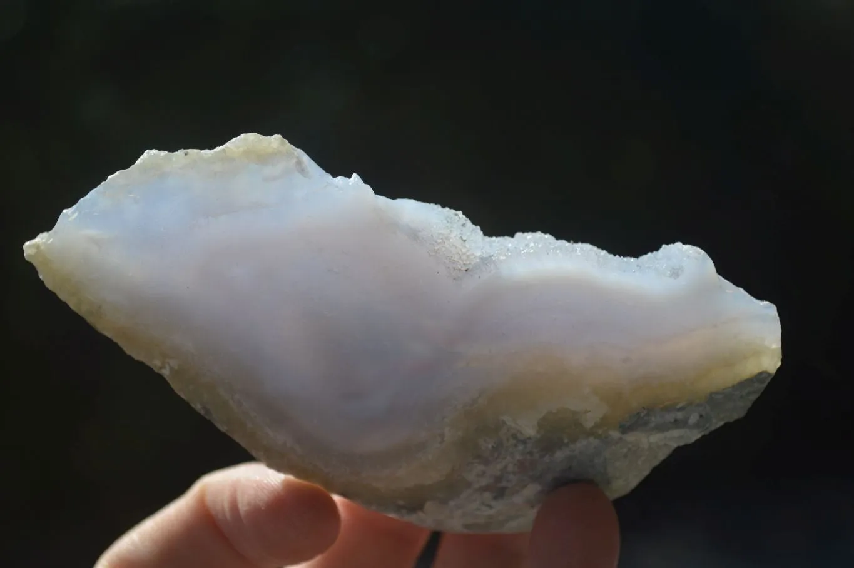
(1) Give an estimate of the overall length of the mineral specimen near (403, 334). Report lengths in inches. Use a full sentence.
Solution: The longest visible dimension of the mineral specimen near (403, 334) is 5.0in.
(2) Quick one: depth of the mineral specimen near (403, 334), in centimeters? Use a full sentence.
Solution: The camera is separated from the mineral specimen near (403, 334) by 19.5cm.
